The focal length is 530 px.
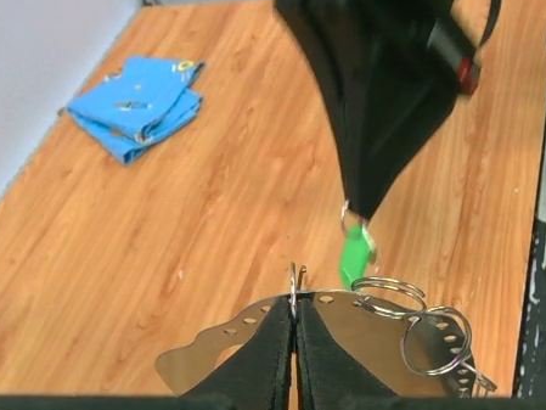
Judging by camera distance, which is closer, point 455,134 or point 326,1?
point 326,1

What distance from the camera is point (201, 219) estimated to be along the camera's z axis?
2.077ft

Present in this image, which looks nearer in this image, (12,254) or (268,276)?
(268,276)

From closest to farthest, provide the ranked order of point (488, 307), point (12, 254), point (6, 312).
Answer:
point (488, 307) → point (6, 312) → point (12, 254)

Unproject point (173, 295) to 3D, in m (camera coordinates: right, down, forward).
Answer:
(-0.108, 0.099, 0.575)

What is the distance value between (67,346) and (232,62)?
46.9 centimetres

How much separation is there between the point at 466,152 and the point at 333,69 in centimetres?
36.2

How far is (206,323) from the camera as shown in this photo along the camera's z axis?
0.540m

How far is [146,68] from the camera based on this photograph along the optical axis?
85.3cm

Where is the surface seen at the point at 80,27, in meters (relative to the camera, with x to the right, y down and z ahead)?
(-0.324, -0.299, 0.922)

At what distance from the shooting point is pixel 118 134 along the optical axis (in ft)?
2.504

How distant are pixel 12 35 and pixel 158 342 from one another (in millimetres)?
544

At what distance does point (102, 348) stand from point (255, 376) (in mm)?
521

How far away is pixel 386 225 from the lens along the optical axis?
547mm

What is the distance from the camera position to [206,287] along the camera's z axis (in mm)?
568

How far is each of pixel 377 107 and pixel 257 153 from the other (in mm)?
417

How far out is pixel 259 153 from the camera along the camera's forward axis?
26.42 inches

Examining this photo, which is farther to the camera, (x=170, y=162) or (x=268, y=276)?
(x=170, y=162)

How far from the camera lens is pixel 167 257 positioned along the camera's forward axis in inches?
24.12

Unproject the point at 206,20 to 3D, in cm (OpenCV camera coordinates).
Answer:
(-11.1, -31.0, 91.2)

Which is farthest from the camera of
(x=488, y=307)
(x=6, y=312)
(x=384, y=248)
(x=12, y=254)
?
(x=12, y=254)

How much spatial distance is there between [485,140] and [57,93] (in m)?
0.675

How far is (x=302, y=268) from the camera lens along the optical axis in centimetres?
53.8
